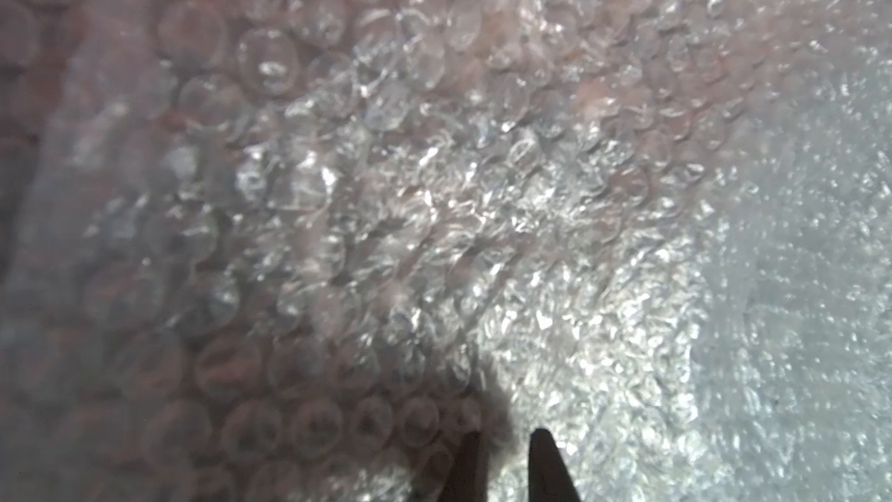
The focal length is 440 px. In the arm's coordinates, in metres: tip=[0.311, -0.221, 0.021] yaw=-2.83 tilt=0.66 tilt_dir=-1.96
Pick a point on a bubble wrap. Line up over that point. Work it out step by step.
Bubble wrap: pixel (565, 128)
Going straight down, the gripper lands at: (496, 441)
Error right in the picture ~ 0.019 m
Error up in the picture ~ 0.069 m
Picture right, in the arm's axes = (cos(yaw), sin(yaw)) = (cos(-2.83), sin(-2.83)) = (-0.952, -0.307)
Picture up, in the arm's axes = (-sin(yaw), cos(yaw)) = (0.307, -0.952)
Move = error right * picture right + error up * picture up = 0.019 * (-0.952, -0.307) + 0.069 * (0.307, -0.952) = (0.003, -0.072) m
Goal = tip + move = (0.311, -0.221) + (0.003, -0.072) = (0.314, -0.293) m
Length of the move = sqrt(0.003**2 + (-0.072)**2) = 0.072 m
Lined up to begin with (within 0.02 m)? 0.072 >= 0.02, so no
